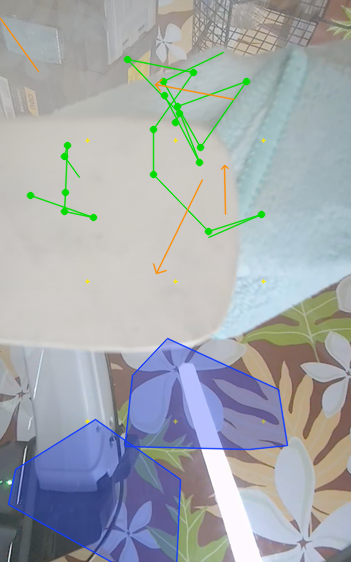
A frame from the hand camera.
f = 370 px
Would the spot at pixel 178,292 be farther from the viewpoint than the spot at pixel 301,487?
No.
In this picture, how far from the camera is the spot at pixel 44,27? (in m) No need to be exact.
0.40 m.
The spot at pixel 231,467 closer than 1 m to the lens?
Yes.
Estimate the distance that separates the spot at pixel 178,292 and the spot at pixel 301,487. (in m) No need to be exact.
0.73 m.
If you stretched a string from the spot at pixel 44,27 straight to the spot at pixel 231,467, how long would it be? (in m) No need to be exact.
0.72 m.
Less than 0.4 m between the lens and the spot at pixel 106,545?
No.
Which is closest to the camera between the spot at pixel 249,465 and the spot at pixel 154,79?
The spot at pixel 154,79.
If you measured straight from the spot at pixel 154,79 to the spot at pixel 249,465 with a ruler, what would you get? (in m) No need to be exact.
0.71 m.
